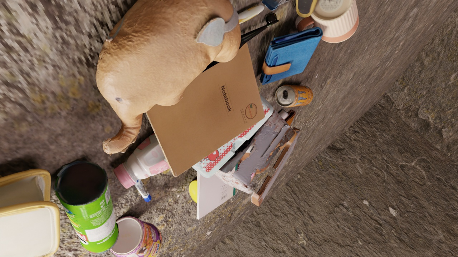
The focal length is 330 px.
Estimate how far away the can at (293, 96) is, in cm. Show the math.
Edges: (274, 96), (313, 96)
Actual size across the line of sight ≈ 10.4 cm
Size in pixels = 313 - 274 = 39 px
Depth = focal length * actual size / size in pixels = 330 * 10.4 / 39 = 88.0 cm
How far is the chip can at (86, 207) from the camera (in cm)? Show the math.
Edges: (76, 161), (95, 253)
Actual size across the line of sight ≈ 15.6 cm
Size in pixels = sqrt((95 - 76)^2 + (253 - 161)^2) = 94 px
Depth = focal length * actual size / size in pixels = 330 * 15.6 / 94 = 54.8 cm
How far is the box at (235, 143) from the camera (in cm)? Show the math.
Edges: (269, 103), (199, 174)
Actual size across the line of sight ≈ 20.1 cm
Size in pixels = sqrt((269 - 199)^2 + (174 - 103)^2) = 100 px
Depth = focal length * actual size / size in pixels = 330 * 20.1 / 100 = 66.3 cm
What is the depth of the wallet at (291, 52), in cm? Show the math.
Edges: (261, 84), (321, 29)
Actual size across the line of sight ≈ 15.7 cm
Size in pixels = sqrt((321 - 261)^2 + (84 - 29)^2) = 81 px
Depth = focal length * actual size / size in pixels = 330 * 15.7 / 81 = 64.0 cm
